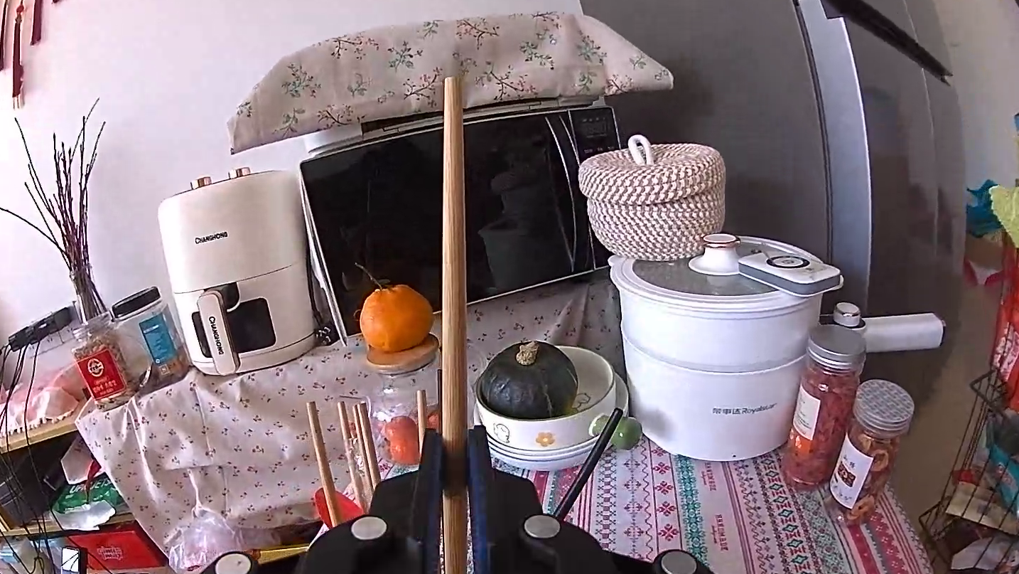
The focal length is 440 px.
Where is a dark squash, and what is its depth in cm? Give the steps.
Position in the image: (528, 380)
Opposite edges: (479, 380), (577, 380)
Apparent size = 577 − 479 = 98 px
Real size ≈ 10.2 cm
Depth = focal length × real size / apparent size = 440 × 10.2 / 98 = 45.8 cm
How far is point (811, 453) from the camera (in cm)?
28.1
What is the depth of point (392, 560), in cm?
6.9
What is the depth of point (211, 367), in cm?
60.4
